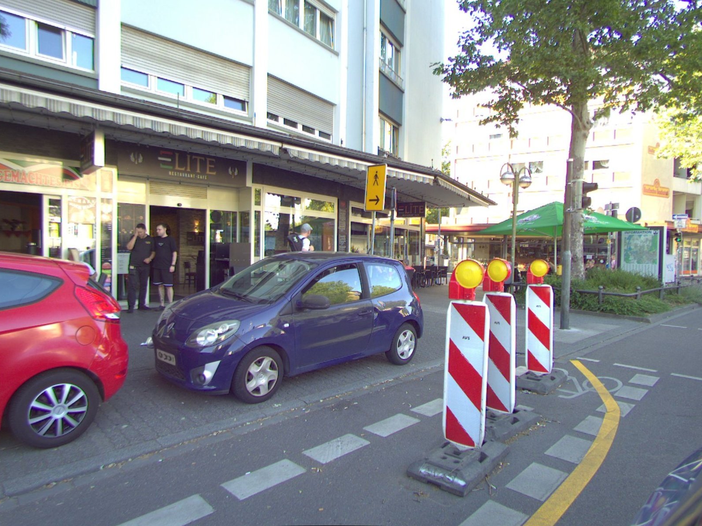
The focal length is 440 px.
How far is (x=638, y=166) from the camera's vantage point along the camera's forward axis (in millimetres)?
29672

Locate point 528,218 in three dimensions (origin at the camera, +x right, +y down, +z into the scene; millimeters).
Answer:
(6172, -1476, 15467)

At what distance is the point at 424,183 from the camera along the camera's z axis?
1480 centimetres

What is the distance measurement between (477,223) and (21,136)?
29.1 meters

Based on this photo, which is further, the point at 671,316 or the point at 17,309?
the point at 671,316

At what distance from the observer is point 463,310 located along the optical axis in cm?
1087

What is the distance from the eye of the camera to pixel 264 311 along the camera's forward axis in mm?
4446

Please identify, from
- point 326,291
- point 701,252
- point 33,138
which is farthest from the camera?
point 701,252

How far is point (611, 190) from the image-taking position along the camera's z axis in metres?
30.5

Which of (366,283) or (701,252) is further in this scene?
(701,252)

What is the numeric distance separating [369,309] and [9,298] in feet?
11.8

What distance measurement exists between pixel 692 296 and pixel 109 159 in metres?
16.3

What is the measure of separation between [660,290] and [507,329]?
704cm

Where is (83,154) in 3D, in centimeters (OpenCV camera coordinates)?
(-498, -195, 789)

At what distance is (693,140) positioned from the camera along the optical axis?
26.5 m

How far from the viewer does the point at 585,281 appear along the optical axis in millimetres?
11767

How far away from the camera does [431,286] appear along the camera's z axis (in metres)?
17.8

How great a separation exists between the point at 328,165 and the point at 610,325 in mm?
7461

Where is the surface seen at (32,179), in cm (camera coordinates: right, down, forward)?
(-580, -147, 768)

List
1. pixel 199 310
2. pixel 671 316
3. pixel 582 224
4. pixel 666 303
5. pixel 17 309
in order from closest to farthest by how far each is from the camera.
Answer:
pixel 17 309 → pixel 199 310 → pixel 671 316 → pixel 666 303 → pixel 582 224

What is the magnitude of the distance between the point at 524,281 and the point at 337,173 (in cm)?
653

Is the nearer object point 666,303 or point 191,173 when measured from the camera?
point 191,173

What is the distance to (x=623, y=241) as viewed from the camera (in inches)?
644
